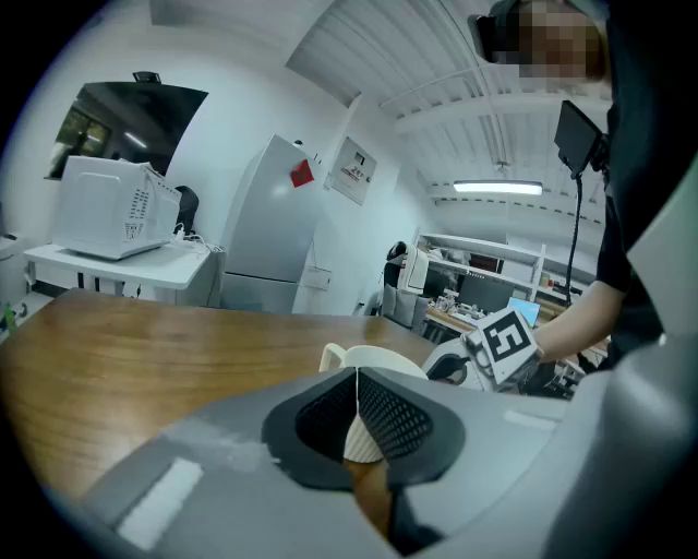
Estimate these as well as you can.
Distance of the white fridge at [267, 234] from the lens, in inches? Return JSON.

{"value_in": 35.1}

Pixel [411, 235] vs the mug at [377, 357]: is the first one nearer the camera? Return JSON.

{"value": false}

Compute the depth of pixel [500, 236] in camera coordinates. In inches, please. Return JSON.

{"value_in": 97.3}

Find the depth of pixel [215, 319]. In inches, please. Return JSON.

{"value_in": 10.8}

Assess if pixel [332, 318] is at a larger distance from the camera than pixel [320, 356]. Return JSON.

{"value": true}

Estimate depth: pixel [370, 133]. In inches, please. Return JSON.

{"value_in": 55.7}

Checking: how far is the mug at [377, 357] from the white fridge at [267, 234], in inches? Return JSON.

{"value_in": 37.9}

Could you tell me how far apart pixel [215, 319] and pixel [320, 356] really are, in inches? Return JSON.

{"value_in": 9.0}

